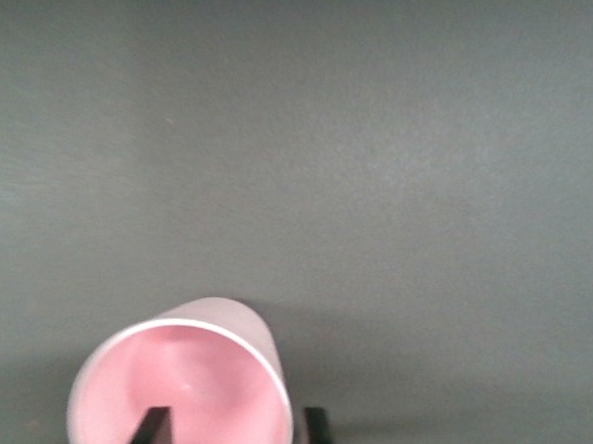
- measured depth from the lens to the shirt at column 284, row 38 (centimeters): shirt not visible
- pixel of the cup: column 215, row 400
